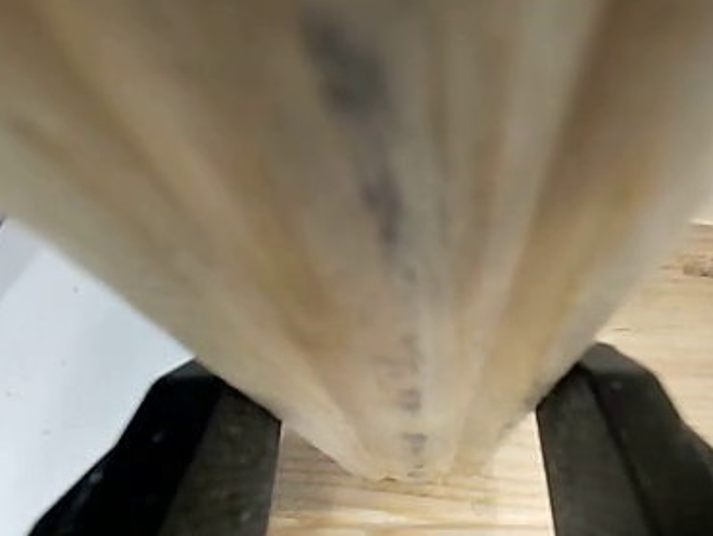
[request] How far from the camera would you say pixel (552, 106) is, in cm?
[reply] 4.3 cm.
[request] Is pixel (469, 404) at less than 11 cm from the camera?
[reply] Yes.
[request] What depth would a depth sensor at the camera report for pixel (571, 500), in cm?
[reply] 7.2 cm.
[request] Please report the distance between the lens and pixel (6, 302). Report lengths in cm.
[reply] 25.1 cm.
